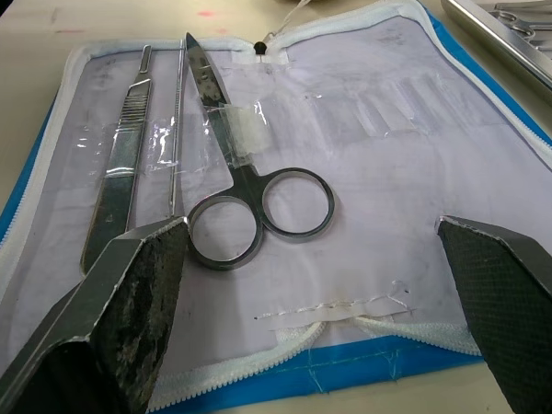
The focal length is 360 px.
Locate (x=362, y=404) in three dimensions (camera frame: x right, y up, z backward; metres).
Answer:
(0.019, -0.044, -0.081)

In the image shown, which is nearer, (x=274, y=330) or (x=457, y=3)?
(x=274, y=330)

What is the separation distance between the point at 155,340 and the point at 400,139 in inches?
4.09

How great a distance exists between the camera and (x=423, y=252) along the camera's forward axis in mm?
103

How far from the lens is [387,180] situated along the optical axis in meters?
0.119

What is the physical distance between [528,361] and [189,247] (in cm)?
8.1

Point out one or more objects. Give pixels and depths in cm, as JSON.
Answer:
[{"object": "thin probe", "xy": [176, 127], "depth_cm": 13.5}]

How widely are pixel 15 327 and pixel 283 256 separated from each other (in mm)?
67

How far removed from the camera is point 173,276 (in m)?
0.086

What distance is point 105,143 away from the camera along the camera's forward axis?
0.418ft

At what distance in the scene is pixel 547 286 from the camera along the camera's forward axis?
0.199 feet

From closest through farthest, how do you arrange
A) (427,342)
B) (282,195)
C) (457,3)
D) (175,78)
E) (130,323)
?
(130,323) < (427,342) < (282,195) < (175,78) < (457,3)

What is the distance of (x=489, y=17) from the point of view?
0.188m

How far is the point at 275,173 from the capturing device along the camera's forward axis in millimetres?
120

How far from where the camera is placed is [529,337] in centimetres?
6.4

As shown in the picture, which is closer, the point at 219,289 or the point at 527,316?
the point at 527,316

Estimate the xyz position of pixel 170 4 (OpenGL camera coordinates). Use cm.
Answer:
(-7.0, 13.4, -23.6)

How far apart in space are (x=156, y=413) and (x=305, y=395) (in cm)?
3.3
